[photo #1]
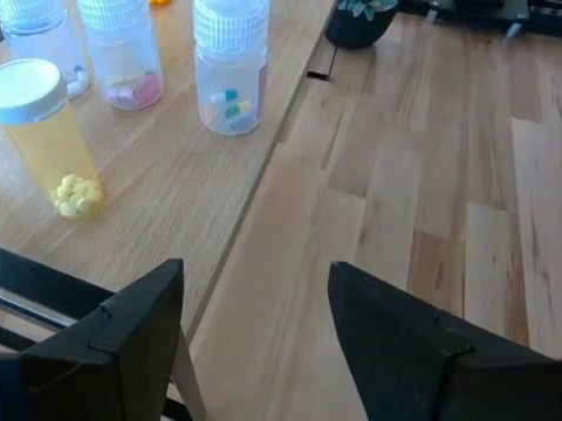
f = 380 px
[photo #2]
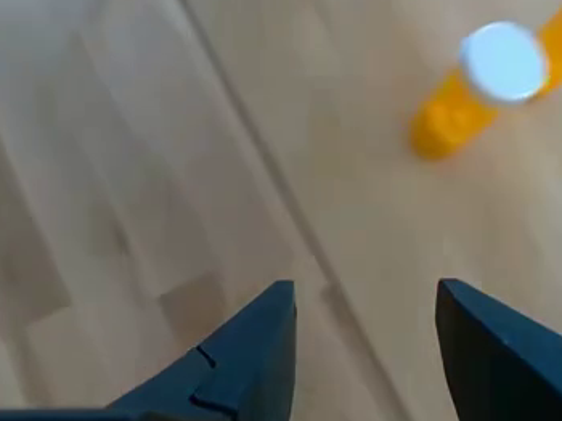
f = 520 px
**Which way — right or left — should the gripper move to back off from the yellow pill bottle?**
Left.

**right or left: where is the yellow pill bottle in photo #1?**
Left.

